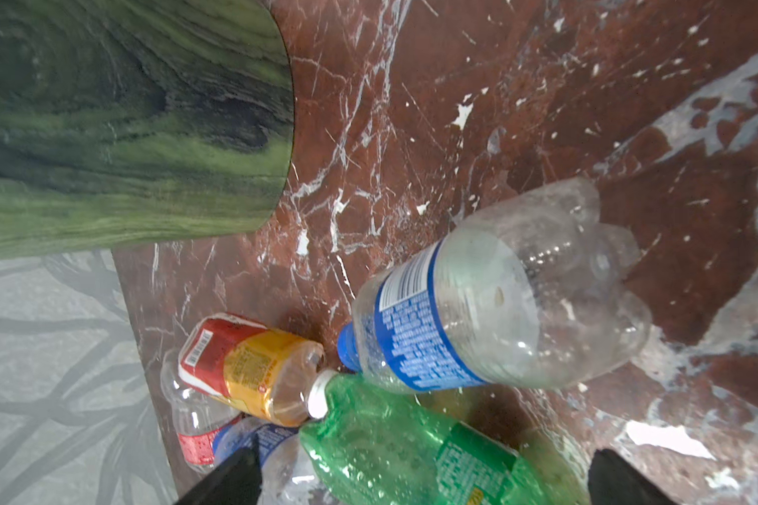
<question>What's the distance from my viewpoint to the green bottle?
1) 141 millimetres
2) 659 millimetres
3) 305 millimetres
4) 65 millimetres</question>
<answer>1</answer>
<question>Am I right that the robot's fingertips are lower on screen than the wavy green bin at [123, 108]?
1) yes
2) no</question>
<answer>1</answer>
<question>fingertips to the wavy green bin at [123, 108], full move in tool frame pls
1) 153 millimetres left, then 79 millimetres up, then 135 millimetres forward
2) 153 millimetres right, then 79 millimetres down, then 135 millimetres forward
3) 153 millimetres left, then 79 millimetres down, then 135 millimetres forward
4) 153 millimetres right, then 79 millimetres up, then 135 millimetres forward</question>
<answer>1</answer>
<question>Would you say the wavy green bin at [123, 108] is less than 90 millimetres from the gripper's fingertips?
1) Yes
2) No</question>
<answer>2</answer>
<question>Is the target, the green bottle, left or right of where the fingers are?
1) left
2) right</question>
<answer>2</answer>
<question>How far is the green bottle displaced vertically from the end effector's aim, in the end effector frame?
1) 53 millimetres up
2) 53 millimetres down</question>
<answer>2</answer>
